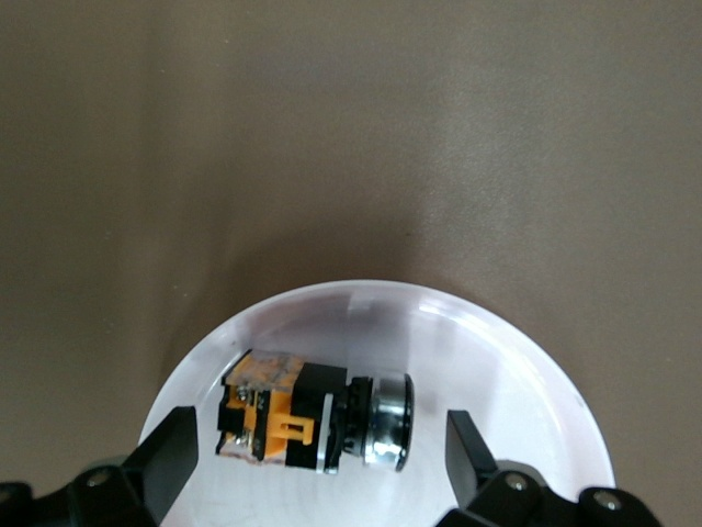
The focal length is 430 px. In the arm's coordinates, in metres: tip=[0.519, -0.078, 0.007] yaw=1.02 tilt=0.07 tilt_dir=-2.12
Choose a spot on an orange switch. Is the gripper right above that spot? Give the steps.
Orange switch: pixel (308, 424)
Going straight down, the gripper lands at: (325, 419)
Gap right in the image ≈ -0.003 m
Gap up in the image ≈ 0.007 m
Image right, in the arm's axes = (cos(yaw), sin(yaw)) = (cos(1.02), sin(1.02)) = (0.523, 0.852)
Image up, in the arm's axes = (-sin(yaw), cos(yaw)) = (-0.852, 0.523)
Move = gap right * image right + gap up * image up = -0.003 * (0.523, 0.852) + 0.007 * (-0.852, 0.523) = (-0.008, 0.001) m
Goal = tip + move = (0.519, -0.078) + (-0.008, 0.001) = (0.511, -0.077) m
Length of the move = sqrt((-0.008)^2 + 0.001^2) = 0.008 m
Lined up (within 0.02 m)? 0.008 < 0.02, so yes
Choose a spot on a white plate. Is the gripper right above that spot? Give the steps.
White plate: pixel (494, 362)
Going straight down, the gripper lands at: (325, 419)
Gap right in the image ≈ 0.065 m
Gap up in the image ≈ 0.021 m
Image right, in the arm's axes = (cos(yaw), sin(yaw)) = (cos(1.02), sin(1.02)) = (0.523, 0.852)
Image up, in the arm's axes = (-sin(yaw), cos(yaw)) = (-0.852, 0.523)
Move = gap right * image right + gap up * image up = 0.065 * (0.523, 0.852) + 0.021 * (-0.852, 0.523) = (0.016, 0.066) m
Goal = tip + move = (0.519, -0.078) + (0.016, 0.066) = (0.535, -0.012) m
Length of the move = sqrt(0.016^2 + 0.066^2) = 0.068 m
Lined up (within 0.02 m)? 0.068 >= 0.02, so no
